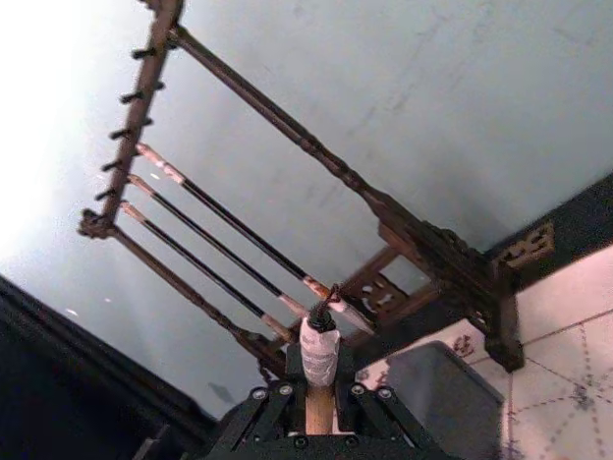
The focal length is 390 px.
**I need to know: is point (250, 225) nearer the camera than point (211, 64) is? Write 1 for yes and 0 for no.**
0

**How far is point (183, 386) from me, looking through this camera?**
96 centimetres

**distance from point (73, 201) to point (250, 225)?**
36 centimetres

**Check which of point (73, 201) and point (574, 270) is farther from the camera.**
Point (73, 201)

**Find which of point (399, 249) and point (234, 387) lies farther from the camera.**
Point (234, 387)

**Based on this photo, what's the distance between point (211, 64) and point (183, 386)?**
89 centimetres

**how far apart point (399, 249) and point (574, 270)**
12 centimetres

